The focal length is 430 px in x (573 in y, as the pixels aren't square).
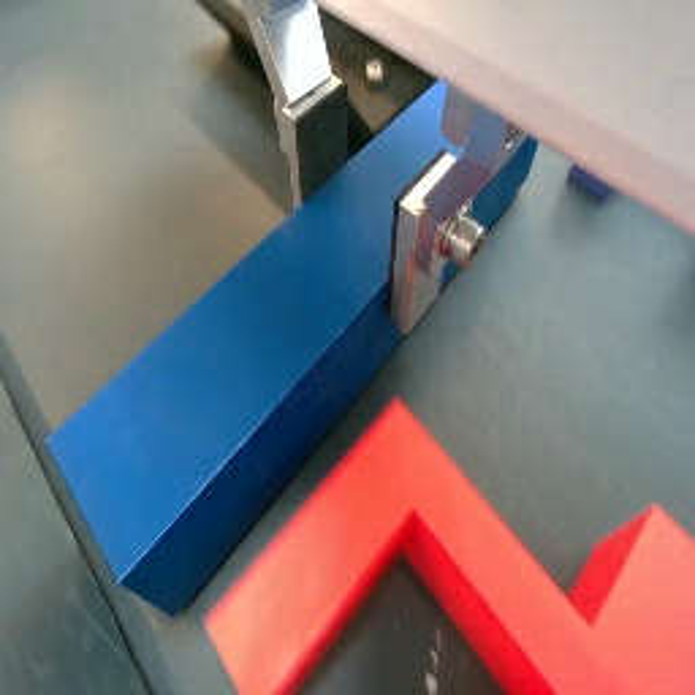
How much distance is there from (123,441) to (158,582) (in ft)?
0.102

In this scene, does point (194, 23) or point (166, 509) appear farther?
point (194, 23)

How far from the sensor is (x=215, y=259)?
186mm

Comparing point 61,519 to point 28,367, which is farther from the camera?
point 28,367

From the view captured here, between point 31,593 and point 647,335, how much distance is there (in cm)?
22.3

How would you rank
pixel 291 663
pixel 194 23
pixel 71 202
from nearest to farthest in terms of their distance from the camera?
pixel 291 663, pixel 71 202, pixel 194 23

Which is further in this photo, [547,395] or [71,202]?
[71,202]

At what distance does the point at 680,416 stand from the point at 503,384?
64mm

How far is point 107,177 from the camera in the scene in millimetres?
209

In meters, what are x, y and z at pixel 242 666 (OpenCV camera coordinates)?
(-0.022, 0.054, 0.095)

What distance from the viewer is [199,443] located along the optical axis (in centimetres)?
11.6

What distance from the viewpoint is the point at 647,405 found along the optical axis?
0.156m

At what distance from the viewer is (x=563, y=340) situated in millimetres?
168

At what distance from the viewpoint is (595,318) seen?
0.568 feet

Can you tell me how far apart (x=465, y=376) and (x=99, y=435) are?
0.124 metres

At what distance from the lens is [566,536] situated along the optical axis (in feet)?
0.448

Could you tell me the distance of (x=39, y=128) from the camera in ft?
0.739

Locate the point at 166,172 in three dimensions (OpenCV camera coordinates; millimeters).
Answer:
(-86, -66, 211)

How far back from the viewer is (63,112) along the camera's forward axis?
0.760 feet

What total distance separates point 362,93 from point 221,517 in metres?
0.179

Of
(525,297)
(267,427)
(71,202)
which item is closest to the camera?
(267,427)

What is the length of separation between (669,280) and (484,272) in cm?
8.0

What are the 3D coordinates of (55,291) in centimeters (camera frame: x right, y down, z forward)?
(-12.1, -1.8, 17.8)
